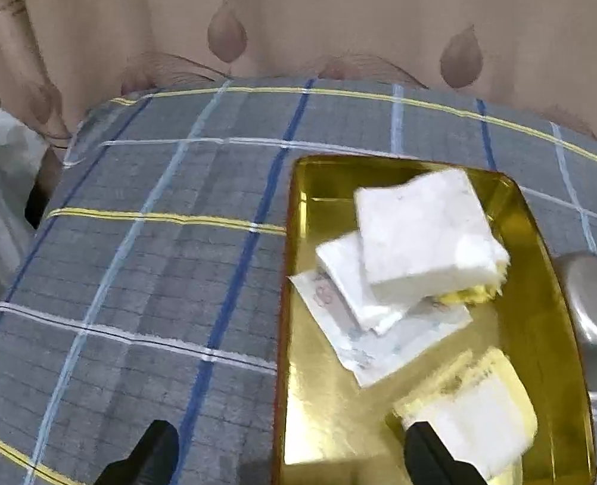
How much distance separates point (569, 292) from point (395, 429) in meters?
0.155

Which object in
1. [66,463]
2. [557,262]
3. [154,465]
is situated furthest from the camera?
[557,262]

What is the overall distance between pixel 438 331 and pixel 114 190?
310mm

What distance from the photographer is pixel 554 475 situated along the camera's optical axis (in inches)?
5.70

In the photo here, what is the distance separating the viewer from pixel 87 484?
0.523 feet

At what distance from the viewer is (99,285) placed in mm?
255

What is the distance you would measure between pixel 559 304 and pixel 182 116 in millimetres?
409

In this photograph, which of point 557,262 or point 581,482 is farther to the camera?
point 557,262

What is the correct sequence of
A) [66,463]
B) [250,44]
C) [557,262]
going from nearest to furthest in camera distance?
[66,463] < [557,262] < [250,44]

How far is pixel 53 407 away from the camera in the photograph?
0.191m

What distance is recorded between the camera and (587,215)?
0.992 feet

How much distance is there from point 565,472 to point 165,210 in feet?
1.160

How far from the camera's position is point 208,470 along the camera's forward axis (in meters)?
0.170

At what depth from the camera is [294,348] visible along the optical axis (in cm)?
21.5

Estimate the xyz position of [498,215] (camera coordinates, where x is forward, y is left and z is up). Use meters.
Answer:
(0.273, -0.165, 0.030)

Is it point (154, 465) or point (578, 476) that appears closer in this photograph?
point (154, 465)

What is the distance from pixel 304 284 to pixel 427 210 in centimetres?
9.2

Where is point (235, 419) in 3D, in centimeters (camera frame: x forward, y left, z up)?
(19.1, 3.7, -10.1)

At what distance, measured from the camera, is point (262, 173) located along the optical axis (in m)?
0.325

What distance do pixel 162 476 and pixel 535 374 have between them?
227mm

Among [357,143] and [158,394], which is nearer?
[158,394]

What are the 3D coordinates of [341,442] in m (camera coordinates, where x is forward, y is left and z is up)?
(0.180, -0.025, -0.110)

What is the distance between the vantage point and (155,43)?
0.424 m
